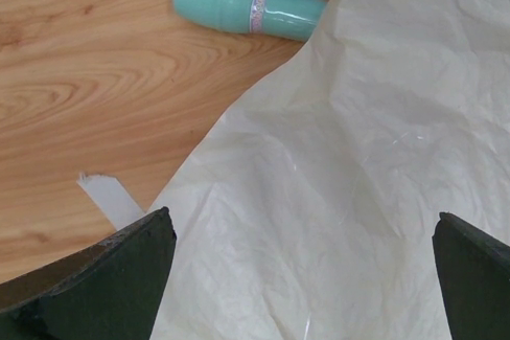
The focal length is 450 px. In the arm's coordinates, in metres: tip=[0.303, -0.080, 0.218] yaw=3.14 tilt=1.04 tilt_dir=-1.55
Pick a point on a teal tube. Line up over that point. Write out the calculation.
Teal tube: at (221, 0)
Spot straight below the gripper: (312, 227)
Error right in the picture ~ -0.068 m
Error up in the picture ~ 0.166 m
Picture right, in the arm's axes = (cos(yaw), sin(yaw)) = (cos(3.14), sin(3.14)) = (-1.000, 0.002)
Picture up, in the arm's axes = (-sin(yaw), cos(yaw)) = (-0.002, -1.000)
Move = error right * picture right + error up * picture up = -0.068 * (-1.000, 0.002) + 0.166 * (-0.002, -1.000) = (0.068, -0.166) m
Goal = tip + move = (0.303, -0.080) + (0.068, -0.166) = (0.371, -0.246) m
Length of the move = sqrt(0.068**2 + (-0.166)**2) = 0.179 m
Already lined up (within 0.02 m)? 0.179 >= 0.02, so no
